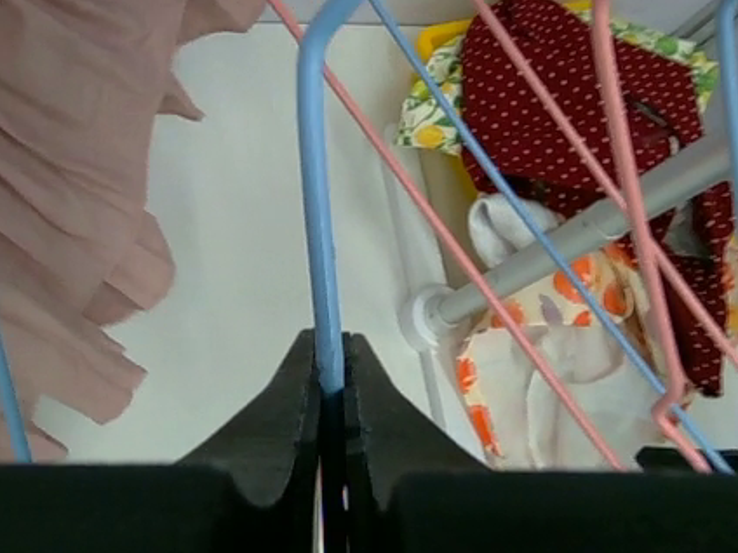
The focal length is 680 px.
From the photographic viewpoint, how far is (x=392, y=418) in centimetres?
9.5

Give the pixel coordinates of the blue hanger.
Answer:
(319,185)

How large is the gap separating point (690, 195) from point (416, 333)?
0.931 ft

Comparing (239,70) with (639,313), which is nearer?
(639,313)

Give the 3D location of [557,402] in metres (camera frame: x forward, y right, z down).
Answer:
(0.561, 0.154, 0.103)

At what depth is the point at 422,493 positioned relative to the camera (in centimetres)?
3.5

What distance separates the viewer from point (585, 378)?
54.9 centimetres

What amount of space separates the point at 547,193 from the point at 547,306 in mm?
100

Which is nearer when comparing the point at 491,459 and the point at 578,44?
the point at 491,459

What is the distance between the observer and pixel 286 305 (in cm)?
56.6

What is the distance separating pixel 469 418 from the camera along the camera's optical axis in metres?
0.567

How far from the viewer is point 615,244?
52.7 centimetres

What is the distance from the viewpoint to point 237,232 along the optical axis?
57.0cm

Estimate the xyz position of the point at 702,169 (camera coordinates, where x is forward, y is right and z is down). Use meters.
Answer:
(0.307, 0.150, -0.048)

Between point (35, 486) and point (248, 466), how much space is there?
0.045 meters

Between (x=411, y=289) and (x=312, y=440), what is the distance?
1.669 feet

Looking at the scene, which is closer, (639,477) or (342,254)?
(639,477)

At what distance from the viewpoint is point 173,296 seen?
1.755ft
